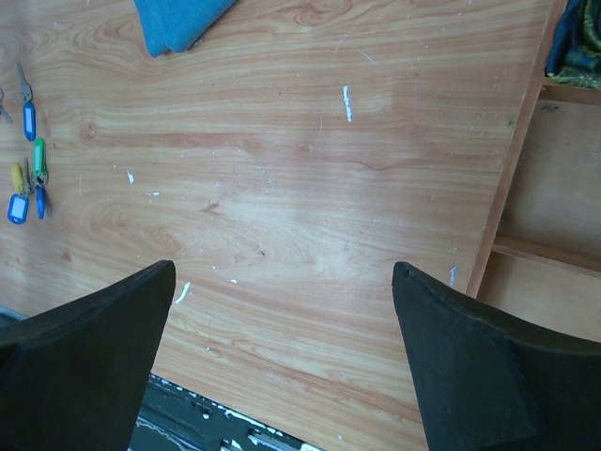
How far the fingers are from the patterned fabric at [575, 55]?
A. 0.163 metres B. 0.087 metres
A
